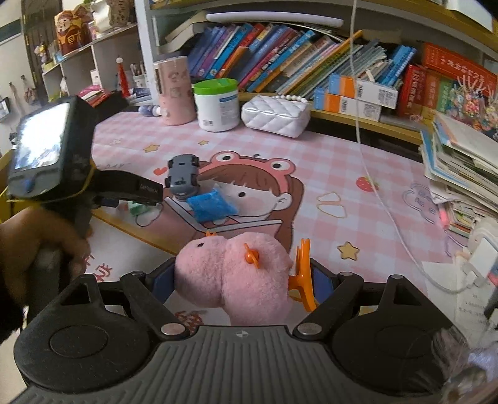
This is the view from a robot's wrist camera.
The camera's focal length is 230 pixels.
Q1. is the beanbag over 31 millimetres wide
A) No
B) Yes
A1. B

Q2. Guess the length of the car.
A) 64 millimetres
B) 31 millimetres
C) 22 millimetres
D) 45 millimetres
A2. A

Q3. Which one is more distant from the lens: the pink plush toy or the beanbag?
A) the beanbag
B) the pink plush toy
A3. A

